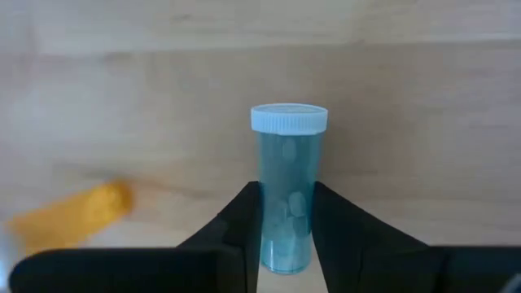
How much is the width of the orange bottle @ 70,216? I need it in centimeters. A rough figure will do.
2
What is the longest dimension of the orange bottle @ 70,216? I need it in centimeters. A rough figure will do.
5
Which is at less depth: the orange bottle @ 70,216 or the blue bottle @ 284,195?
blue bottle
